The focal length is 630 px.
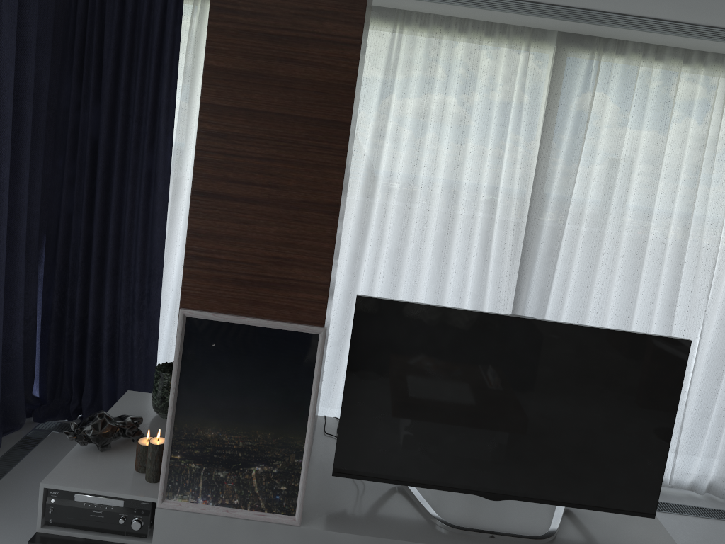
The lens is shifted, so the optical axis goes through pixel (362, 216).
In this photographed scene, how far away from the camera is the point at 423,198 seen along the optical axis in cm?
359

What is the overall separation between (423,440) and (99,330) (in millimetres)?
2190

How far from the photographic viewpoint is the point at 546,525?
237cm

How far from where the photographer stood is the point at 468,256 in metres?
3.60

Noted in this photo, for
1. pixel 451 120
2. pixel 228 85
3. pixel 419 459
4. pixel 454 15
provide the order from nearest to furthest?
pixel 228 85
pixel 419 459
pixel 454 15
pixel 451 120

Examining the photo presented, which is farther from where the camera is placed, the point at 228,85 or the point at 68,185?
the point at 68,185

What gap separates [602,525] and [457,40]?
8.06 ft

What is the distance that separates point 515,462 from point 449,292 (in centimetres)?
142

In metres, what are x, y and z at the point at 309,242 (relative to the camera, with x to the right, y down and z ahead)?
(-0.18, 0.09, 2.09)

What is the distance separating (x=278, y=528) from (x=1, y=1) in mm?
2507

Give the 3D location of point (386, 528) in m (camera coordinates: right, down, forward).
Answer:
(0.08, 1.11, 2.22)

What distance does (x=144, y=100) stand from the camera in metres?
3.46

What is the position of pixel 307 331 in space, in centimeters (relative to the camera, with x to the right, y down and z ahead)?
(-19, 39, 212)

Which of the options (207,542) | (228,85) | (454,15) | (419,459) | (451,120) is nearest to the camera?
(228,85)

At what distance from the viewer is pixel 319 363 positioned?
6.95 feet

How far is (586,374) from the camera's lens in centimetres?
229

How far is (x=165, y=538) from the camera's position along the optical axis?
85.4 inches

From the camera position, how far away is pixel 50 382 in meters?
3.63

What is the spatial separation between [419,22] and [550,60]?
76cm

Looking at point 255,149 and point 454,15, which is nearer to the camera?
point 255,149

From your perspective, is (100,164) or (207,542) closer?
(207,542)

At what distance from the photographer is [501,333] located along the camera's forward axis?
2.28 m

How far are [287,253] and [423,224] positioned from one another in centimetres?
161
